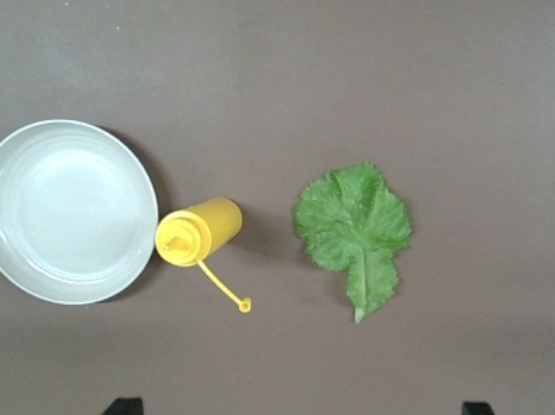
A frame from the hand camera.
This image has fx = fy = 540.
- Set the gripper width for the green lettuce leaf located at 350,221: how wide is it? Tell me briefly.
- 111mm
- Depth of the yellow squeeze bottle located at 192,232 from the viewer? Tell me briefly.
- Somewhere near 441mm.
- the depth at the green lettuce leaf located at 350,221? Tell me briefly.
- That's 573mm.
